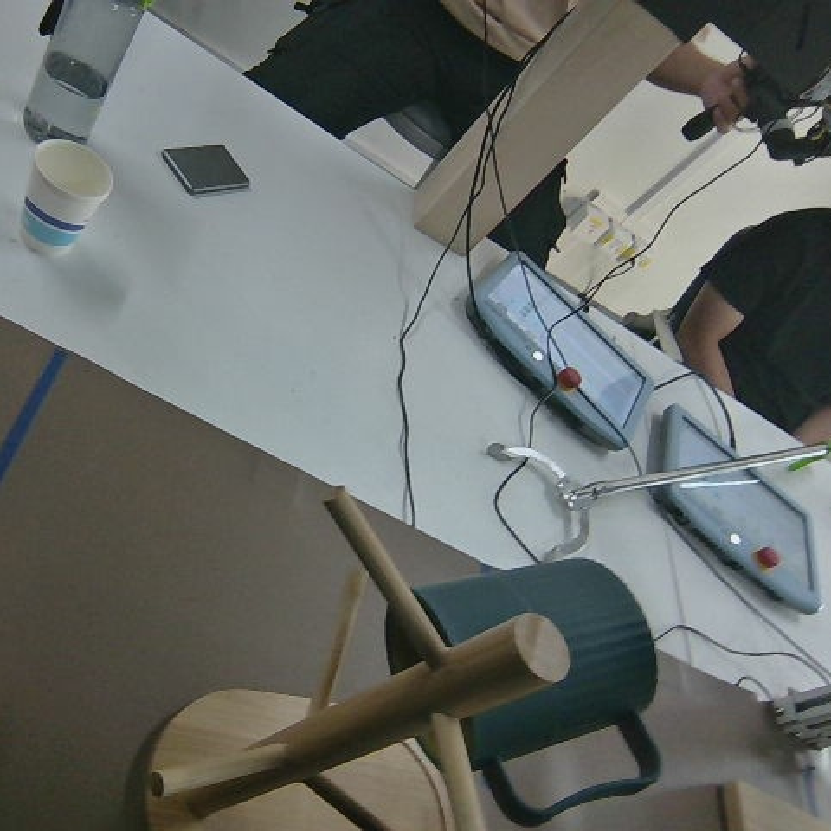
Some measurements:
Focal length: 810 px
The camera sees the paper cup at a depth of 0.707 meters.
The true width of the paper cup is 0.064 meters.
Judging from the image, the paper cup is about 0.108 meters long.
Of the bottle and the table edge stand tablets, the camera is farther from the table edge stand tablets.
